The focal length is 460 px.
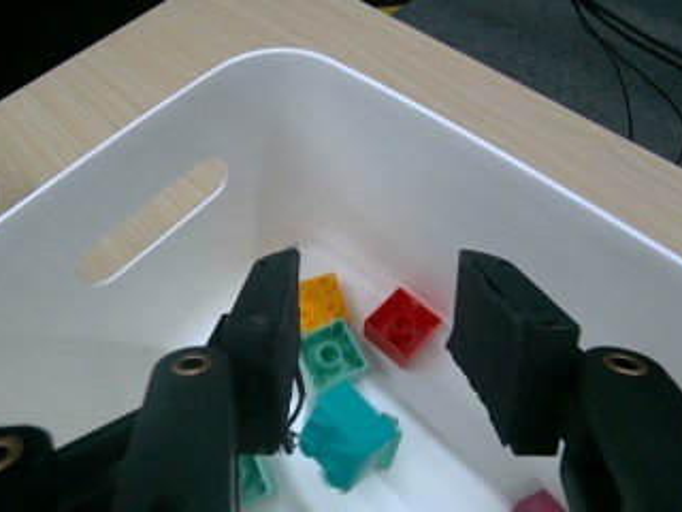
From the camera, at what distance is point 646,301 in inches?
6.26

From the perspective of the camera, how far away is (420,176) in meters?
0.20

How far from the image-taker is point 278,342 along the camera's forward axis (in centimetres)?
7.4

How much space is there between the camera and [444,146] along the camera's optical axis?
0.18m

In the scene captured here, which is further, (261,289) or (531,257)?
(531,257)

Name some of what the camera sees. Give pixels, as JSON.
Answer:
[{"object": "teal brick", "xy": [348, 436]}]

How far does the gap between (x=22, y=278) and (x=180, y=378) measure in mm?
151

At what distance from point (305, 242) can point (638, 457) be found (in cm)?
26.1

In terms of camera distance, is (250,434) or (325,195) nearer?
(250,434)

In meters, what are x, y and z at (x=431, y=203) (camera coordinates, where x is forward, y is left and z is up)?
(0.210, -0.041, 0.024)

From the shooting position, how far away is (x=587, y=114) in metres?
1.21

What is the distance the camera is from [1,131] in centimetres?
38.8

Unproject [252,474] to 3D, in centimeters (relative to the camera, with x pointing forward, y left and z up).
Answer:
(23.3, 4.5, -11.1)

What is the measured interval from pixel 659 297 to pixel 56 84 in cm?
47.5

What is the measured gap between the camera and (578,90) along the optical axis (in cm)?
125.5

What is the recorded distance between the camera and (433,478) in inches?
9.56

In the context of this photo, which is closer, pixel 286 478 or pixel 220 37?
pixel 286 478

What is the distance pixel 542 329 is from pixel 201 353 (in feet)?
0.17
